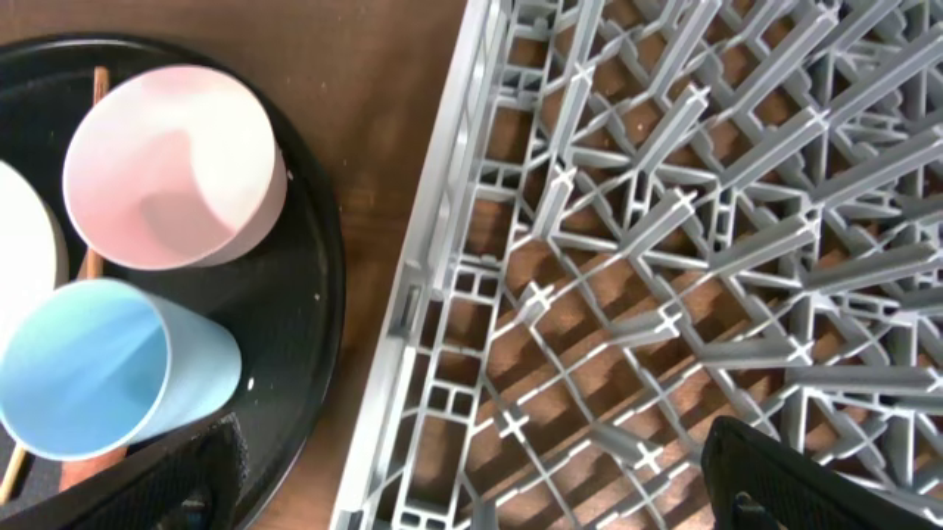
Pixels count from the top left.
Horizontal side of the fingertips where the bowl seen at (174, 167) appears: left
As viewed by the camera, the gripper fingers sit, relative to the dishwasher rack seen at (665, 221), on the left.
